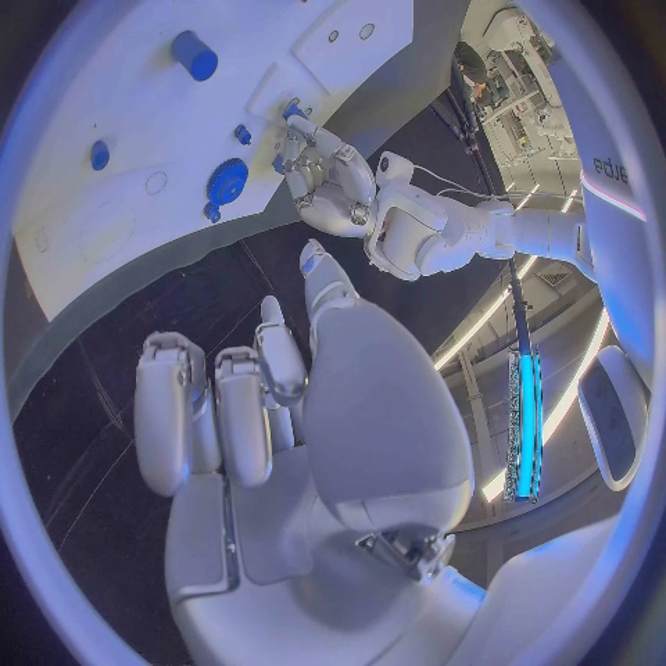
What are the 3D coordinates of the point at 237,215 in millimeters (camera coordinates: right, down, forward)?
(-170, -178, 308)

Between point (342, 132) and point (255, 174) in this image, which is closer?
point (255, 174)

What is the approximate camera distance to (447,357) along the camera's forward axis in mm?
2193

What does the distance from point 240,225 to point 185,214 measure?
174 mm

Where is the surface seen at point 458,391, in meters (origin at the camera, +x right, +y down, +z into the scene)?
(2.003, 0.724, 2.406)

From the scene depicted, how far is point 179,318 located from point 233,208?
0.506 m

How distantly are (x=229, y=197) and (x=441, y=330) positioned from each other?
1.325 meters

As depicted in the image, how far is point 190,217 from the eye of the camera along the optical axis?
19.9cm

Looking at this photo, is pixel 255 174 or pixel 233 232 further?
pixel 233 232

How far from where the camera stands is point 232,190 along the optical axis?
204 millimetres

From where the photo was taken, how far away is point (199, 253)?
290 mm

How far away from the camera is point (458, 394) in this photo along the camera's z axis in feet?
7.826

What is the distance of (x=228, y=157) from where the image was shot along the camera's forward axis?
6.80 inches

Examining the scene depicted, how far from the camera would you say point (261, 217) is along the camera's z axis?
399mm

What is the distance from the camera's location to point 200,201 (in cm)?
19.4

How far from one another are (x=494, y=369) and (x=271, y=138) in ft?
11.294

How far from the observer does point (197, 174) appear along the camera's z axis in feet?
0.507

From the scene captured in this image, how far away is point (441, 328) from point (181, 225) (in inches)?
53.95

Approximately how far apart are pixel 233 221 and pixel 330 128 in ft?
0.769

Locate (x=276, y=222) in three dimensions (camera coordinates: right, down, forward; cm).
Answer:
(-14.9, -26.0, 50.7)
